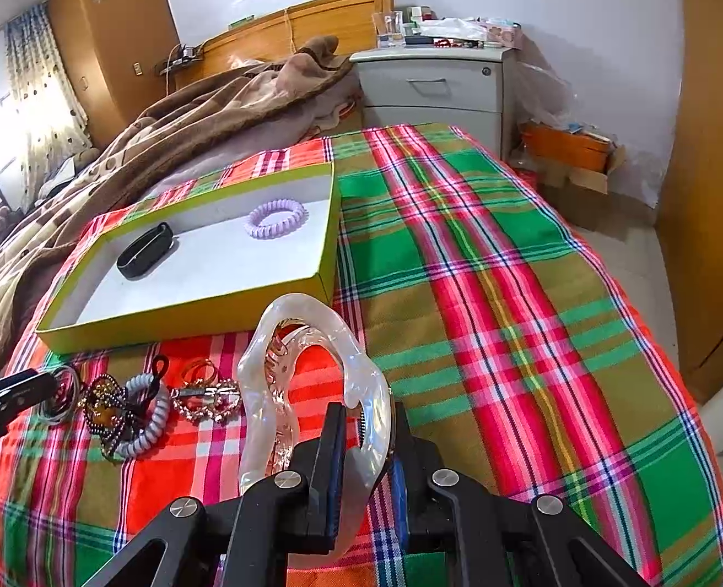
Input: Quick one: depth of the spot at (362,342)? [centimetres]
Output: 17.5 cm, roughly.
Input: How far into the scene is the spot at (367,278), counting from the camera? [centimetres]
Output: Around 21.0 cm.
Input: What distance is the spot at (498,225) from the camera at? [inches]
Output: Its depth is about 9.0 in.
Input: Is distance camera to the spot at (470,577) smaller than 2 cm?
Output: nope
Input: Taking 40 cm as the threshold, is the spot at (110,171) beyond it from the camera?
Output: yep
